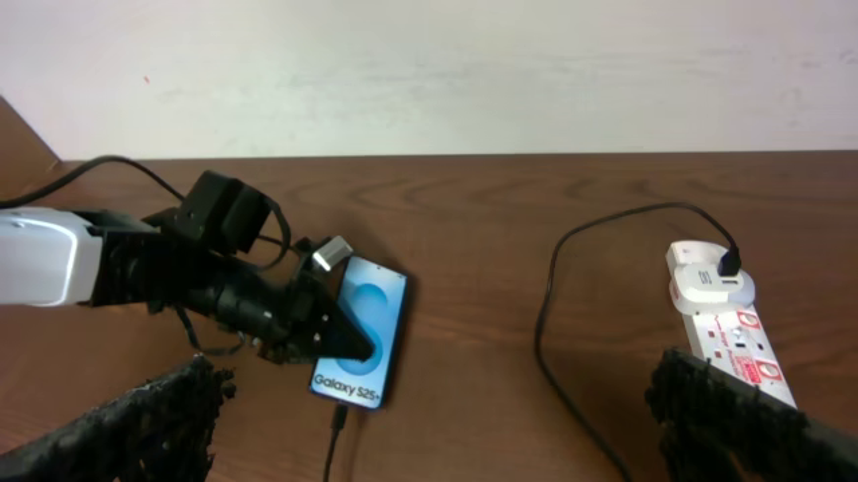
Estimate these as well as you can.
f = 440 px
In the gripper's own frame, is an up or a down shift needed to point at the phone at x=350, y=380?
down
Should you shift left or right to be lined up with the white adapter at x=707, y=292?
right
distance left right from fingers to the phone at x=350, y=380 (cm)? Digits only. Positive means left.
+7.5
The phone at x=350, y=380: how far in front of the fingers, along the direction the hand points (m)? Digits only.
0.258
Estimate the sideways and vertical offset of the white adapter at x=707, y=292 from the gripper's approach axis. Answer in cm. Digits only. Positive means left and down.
-27.5, +15.3
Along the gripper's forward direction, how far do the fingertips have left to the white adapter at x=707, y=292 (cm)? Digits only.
29.5
